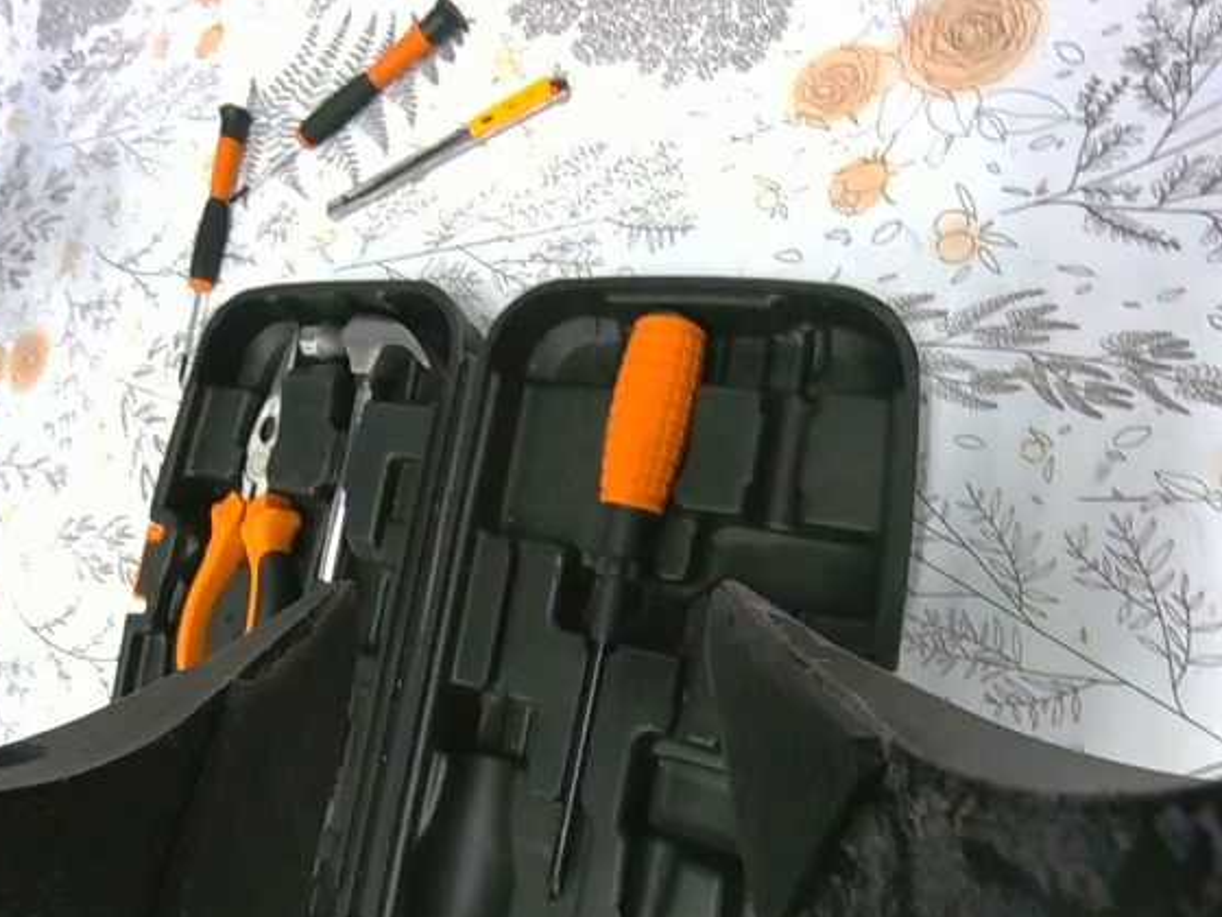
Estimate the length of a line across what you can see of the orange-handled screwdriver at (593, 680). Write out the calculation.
Actual size ~ 18.1 cm
Edges: (550, 888), (671, 314)
Size in pixels = sqrt((671 - 550)**2 + (888 - 314)**2) = 587 px
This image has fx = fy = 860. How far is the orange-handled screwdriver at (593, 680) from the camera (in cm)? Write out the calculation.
Depth = focal length * actual size / size in pixels = 860 * 18.1 / 587 = 26.5 cm
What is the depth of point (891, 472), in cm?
22.9
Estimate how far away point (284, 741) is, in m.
0.109
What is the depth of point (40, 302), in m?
0.502
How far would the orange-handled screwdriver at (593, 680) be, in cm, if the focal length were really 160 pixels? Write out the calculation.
Depth = focal length * actual size / size in pixels = 160 * 18.1 / 587 = 4.9 cm
